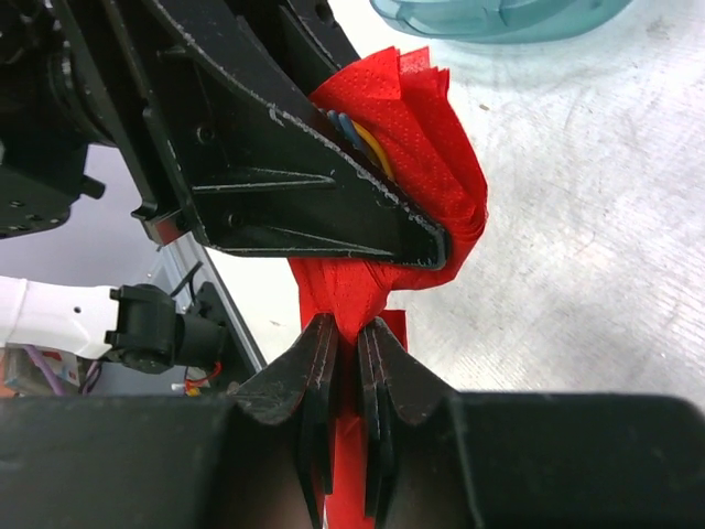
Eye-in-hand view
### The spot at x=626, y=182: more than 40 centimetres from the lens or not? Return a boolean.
false

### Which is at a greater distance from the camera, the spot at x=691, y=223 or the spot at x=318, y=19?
the spot at x=691, y=223

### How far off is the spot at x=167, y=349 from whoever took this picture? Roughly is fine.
approx. 47 centimetres

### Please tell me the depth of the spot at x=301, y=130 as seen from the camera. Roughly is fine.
approx. 11 centimetres

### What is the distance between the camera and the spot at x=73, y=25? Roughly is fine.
approx. 12 centimetres

